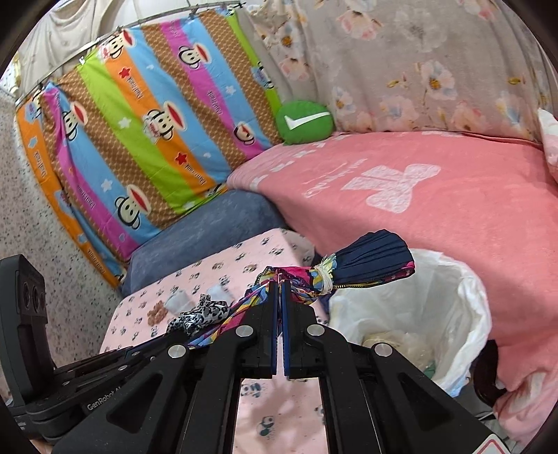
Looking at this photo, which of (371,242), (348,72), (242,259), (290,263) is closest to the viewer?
(371,242)

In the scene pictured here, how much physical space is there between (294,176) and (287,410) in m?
0.740

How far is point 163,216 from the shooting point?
103.5cm

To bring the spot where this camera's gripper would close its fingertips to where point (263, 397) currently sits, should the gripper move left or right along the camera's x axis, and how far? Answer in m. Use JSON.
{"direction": "left", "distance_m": 0.026}

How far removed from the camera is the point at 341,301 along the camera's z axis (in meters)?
0.324

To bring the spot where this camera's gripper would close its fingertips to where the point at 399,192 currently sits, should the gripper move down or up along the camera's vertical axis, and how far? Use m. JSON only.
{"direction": "up", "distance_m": 0.139}

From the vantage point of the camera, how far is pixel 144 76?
0.699 meters

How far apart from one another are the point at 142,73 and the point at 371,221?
1210mm

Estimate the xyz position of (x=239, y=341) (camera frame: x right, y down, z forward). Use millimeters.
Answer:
(-15, 39, 71)

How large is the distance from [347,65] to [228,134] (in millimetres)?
747

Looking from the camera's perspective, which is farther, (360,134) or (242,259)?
(360,134)

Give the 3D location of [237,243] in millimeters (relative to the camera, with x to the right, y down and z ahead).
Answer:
(-178, 34, 882)

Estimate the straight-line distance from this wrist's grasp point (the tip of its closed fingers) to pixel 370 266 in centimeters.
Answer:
6.1

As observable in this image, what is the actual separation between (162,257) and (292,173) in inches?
24.59

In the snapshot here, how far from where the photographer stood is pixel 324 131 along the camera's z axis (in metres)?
1.189

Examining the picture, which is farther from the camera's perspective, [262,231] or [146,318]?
[262,231]

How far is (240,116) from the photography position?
110.2 centimetres

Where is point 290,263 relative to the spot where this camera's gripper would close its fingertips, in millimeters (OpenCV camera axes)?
(22, 27, 350)

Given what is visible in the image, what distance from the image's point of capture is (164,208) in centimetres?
102.5

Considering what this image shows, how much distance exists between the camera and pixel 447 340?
28.0cm

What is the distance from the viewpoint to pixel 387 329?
0.420 meters

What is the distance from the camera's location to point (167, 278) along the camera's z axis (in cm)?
63.0

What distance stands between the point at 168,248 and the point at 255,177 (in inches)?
20.13

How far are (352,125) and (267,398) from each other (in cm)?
128.5

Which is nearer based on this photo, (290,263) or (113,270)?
(290,263)

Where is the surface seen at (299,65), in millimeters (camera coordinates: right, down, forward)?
(112, -987, 974)

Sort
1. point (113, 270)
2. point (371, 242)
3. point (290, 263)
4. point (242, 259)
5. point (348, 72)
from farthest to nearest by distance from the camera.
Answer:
point (113, 270), point (348, 72), point (242, 259), point (290, 263), point (371, 242)
